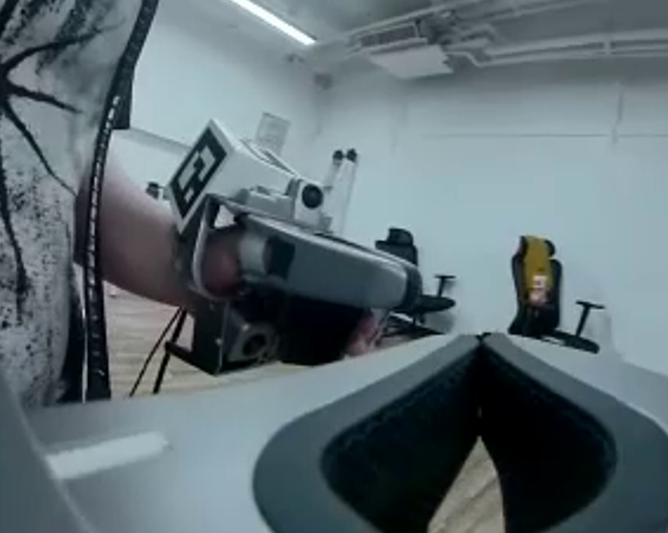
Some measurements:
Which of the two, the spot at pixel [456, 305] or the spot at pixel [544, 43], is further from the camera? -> The spot at pixel [456, 305].
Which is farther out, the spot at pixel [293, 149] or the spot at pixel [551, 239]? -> The spot at pixel [293, 149].
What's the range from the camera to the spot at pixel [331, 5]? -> ~3.22 meters.
